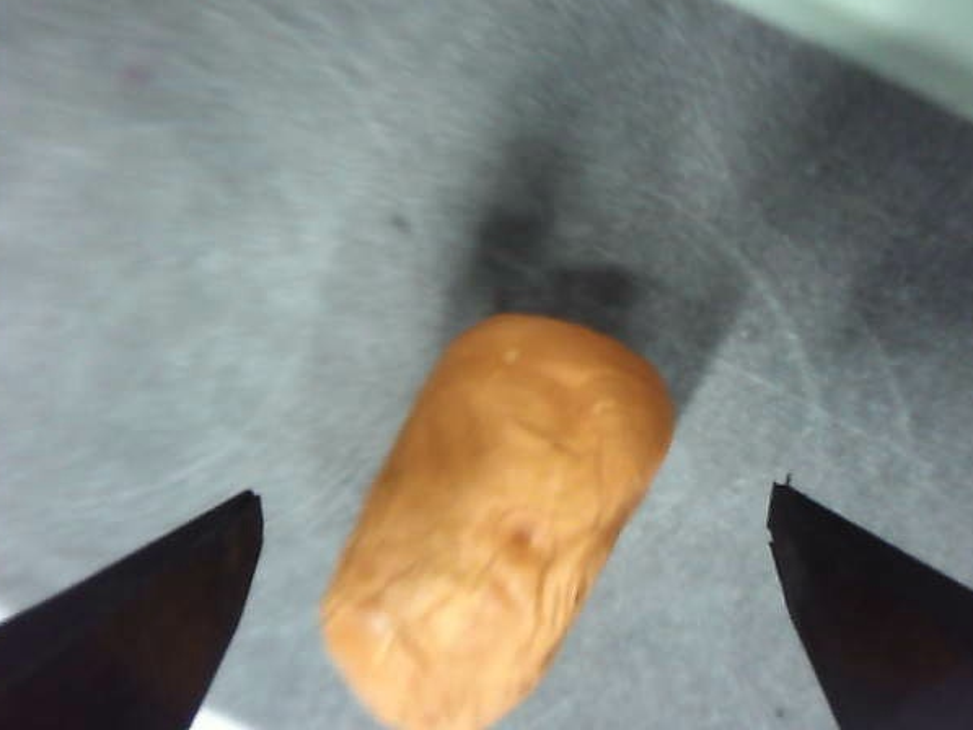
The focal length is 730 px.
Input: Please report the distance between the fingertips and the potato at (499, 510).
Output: roughly 0.4 cm
